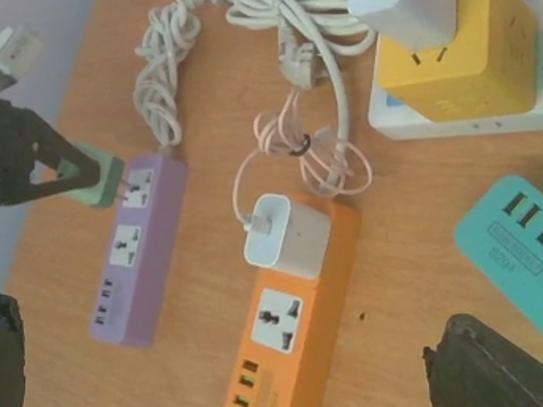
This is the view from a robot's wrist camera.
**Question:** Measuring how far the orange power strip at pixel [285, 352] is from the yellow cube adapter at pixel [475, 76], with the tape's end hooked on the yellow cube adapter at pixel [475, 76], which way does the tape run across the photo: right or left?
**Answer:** Left

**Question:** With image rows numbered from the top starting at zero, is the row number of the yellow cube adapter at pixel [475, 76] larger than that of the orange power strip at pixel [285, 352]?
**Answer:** No

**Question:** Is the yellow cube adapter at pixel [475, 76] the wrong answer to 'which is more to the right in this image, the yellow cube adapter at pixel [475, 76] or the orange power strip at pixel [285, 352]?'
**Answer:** No

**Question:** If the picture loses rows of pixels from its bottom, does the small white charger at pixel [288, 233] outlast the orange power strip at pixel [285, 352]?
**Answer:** Yes

